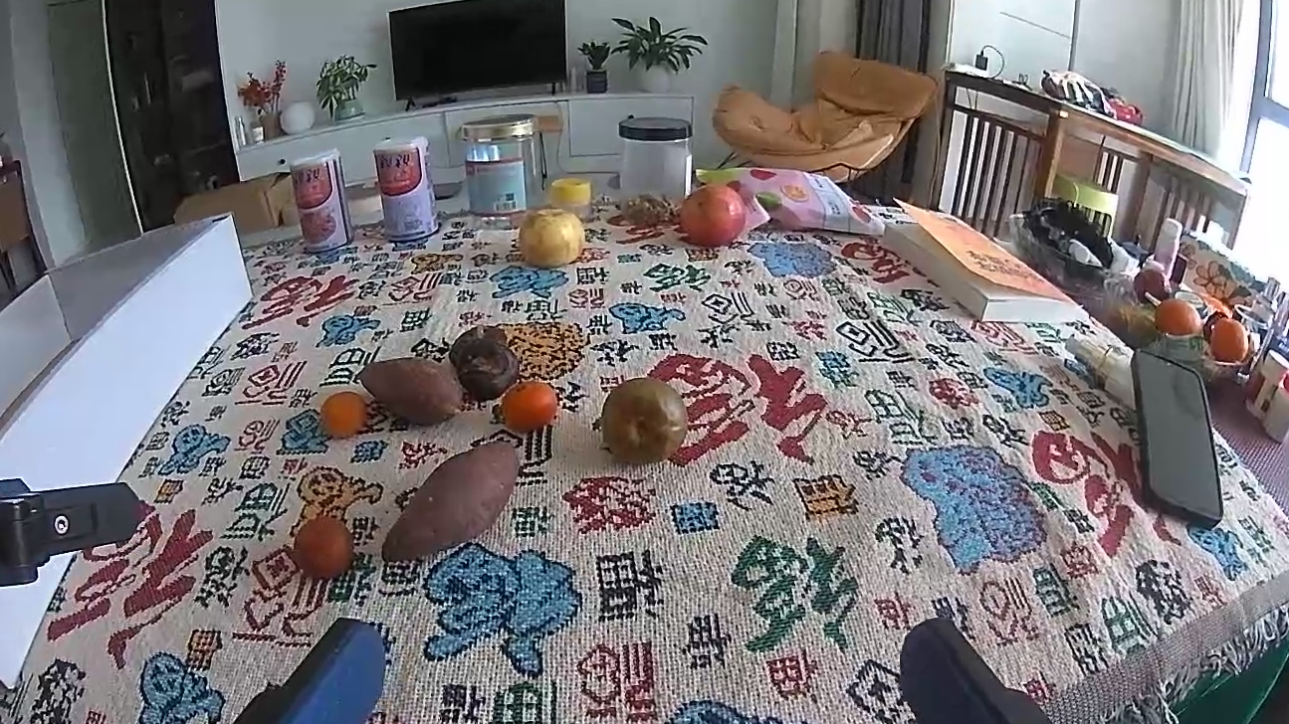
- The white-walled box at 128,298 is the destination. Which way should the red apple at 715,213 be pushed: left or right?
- Left
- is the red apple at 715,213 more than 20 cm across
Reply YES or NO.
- NO
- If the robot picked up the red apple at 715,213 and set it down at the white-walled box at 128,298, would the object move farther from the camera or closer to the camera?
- Closer
